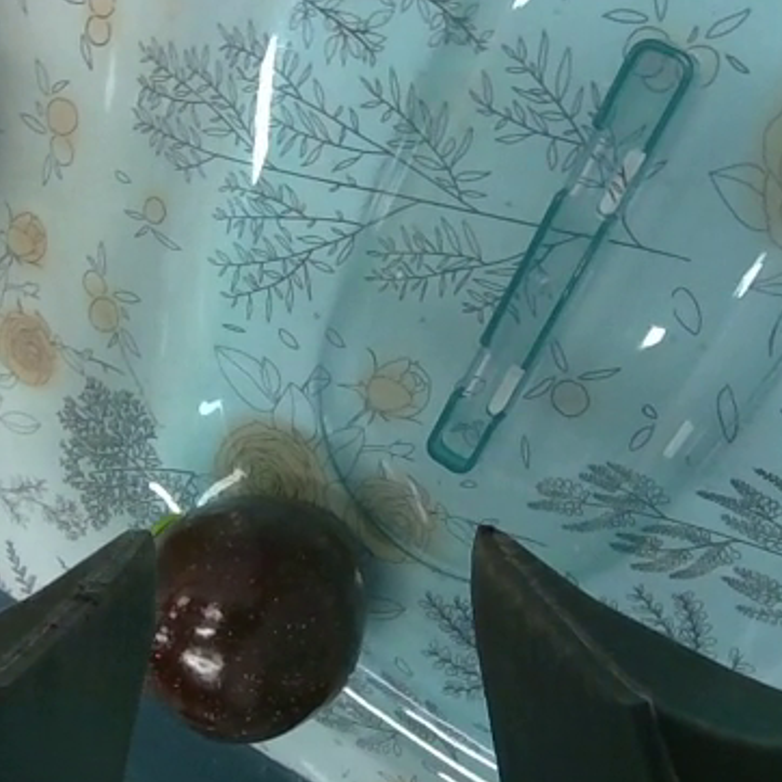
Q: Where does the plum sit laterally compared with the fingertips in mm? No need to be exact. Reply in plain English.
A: It's 14 millimetres left.
